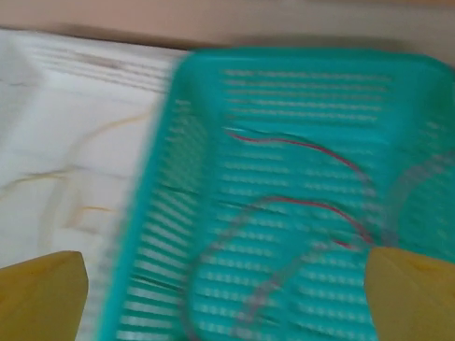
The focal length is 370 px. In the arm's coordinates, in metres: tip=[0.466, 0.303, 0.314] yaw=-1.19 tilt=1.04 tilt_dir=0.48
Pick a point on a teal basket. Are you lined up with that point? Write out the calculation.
Teal basket: at (381, 109)
Going straight down, the gripper lands at: (278, 339)
Error right in the picture ≈ 0.127 m
Error up in the picture ≈ 0.201 m
Picture right, in the arm's axes = (cos(yaw), sin(yaw)) = (cos(-1.19), sin(-1.19)) = (0.372, -0.928)
Picture up, in the arm's axes = (-sin(yaw), cos(yaw)) = (0.928, 0.372)
Move = error right × picture right + error up × picture up = 0.127 × (0.372, -0.928) + 0.201 × (0.928, 0.372) = (0.234, -0.043) m
Goal = tip + move = (0.466, 0.303) + (0.234, -0.043) = (0.700, 0.260) m
Length of the move = √(0.234² + (-0.043)²) = 0.238 m
Lined up (within 0.02 m)? 0.238 ≥ 0.02, so no
